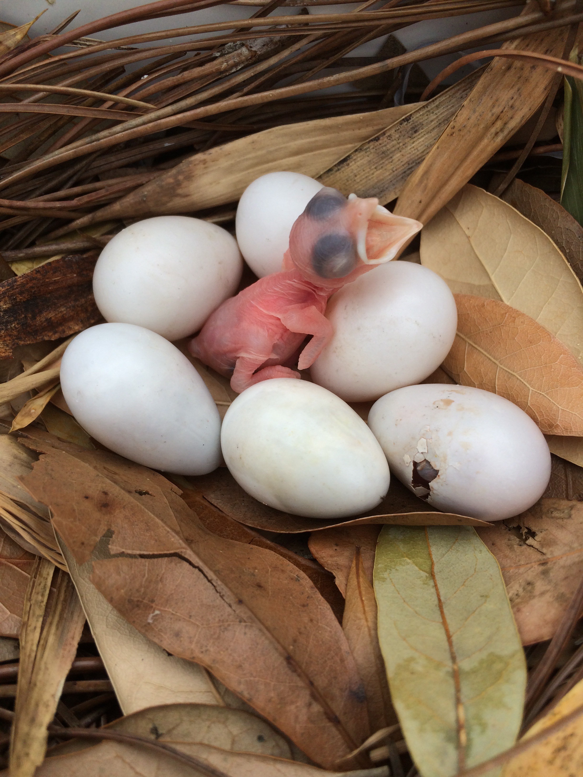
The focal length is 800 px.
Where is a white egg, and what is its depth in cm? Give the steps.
Pixel: (463, 449)
Edges: (371, 409), (545, 486)
Size in pixels = √((545 − 371)² + (486 − 409)²) = 190 px
Physical size ≈ 2.2 cm
Distance = focal length × physical size / size in pixels = 800 × 2.2 / 190 = 9.3 cm
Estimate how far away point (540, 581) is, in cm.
8.7
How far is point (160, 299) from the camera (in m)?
0.10
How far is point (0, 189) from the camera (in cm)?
10.4
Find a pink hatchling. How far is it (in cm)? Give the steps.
Pixel: (301, 290)
Edges: (219, 371), (380, 206)
Size in pixels = √((380 − 219)² + (371 − 206)²) = 231 px
Physical size ≈ 3.0 cm
Distance = focal length × physical size / size in pixels = 800 × 3.0 / 231 = 10.4 cm
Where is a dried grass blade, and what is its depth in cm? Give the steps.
Pixel: (246, 165)
Edges: (53, 233), (414, 109)
Size in pixels = √((414 − 53)² + (233 − 109)²) = 382 px
Physical size ≈ 5.3 cm
Distance = focal length × physical size / size in pixels = 800 × 5.3 / 382 = 11.1 cm
